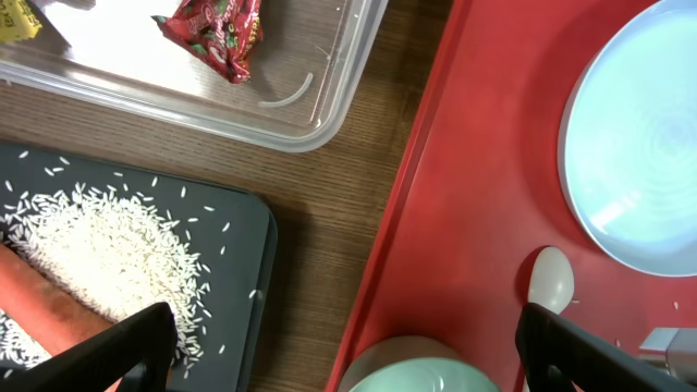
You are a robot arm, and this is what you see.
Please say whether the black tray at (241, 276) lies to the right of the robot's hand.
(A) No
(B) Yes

(A) No

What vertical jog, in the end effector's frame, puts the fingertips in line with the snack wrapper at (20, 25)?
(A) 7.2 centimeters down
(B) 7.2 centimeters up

(B) 7.2 centimeters up

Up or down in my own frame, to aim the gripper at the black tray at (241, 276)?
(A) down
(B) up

(A) down

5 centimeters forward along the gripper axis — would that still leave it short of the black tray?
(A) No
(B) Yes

(B) Yes

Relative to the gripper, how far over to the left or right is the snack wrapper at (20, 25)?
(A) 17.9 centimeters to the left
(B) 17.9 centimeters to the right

(A) 17.9 centimeters to the left

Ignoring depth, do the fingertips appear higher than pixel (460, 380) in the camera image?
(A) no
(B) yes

(B) yes

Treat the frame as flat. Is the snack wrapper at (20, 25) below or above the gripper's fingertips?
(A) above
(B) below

(A) above

